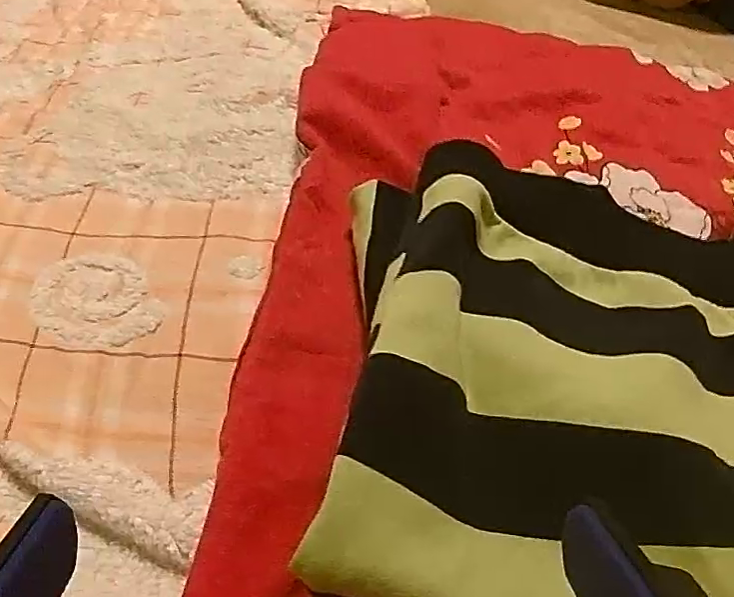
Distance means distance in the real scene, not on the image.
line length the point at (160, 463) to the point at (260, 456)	4.8 cm
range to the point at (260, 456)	21.6 cm
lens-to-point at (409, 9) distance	58.2 cm
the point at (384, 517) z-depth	16.8 cm
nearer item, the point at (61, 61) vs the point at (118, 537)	the point at (118, 537)
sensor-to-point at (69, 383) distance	24.9 cm
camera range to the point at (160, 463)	23.2 cm
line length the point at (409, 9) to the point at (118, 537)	55.8 cm
